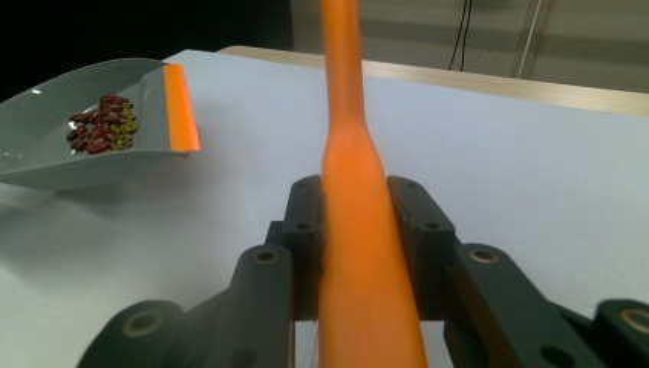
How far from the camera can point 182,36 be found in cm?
93.2

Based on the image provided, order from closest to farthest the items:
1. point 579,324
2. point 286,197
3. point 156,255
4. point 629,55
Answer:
point 579,324 → point 156,255 → point 286,197 → point 629,55

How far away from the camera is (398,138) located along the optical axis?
0.296 meters

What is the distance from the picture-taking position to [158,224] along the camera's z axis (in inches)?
9.37

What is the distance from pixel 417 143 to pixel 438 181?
0.176 feet

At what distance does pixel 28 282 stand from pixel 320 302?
8.98 inches

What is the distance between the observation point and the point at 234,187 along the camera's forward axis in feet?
0.864

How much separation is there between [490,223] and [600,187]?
3.41 inches

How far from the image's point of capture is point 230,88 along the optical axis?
1.392 ft

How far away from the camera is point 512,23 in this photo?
1.194 m

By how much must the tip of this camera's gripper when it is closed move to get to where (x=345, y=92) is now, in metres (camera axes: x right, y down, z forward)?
(0.002, -0.050, 0.049)

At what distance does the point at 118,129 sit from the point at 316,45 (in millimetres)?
1404

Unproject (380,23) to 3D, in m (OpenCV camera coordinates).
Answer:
(0.235, -0.663, 1.379)

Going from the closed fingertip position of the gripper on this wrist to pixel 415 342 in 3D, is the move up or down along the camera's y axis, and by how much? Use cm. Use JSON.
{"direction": "down", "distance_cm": 2.6}

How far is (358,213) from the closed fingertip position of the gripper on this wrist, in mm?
19

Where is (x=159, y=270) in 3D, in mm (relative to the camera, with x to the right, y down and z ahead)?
(-101, 54, 205)

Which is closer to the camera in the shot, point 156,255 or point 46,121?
point 156,255

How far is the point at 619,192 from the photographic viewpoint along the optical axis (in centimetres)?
22.0

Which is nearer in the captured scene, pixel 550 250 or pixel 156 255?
pixel 550 250

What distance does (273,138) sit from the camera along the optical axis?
1.039ft

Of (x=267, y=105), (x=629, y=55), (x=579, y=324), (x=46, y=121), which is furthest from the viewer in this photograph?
(x=629, y=55)

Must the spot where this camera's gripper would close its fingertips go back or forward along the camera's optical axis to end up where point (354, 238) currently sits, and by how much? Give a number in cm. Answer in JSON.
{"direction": "back", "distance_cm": 2.5}

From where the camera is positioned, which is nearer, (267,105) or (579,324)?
(579,324)

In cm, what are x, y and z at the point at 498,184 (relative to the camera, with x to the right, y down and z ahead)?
(12.4, 0.1, 23.6)

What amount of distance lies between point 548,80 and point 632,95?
1.080m

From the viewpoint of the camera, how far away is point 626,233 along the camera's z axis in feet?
0.635

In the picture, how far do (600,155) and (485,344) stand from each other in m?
0.272
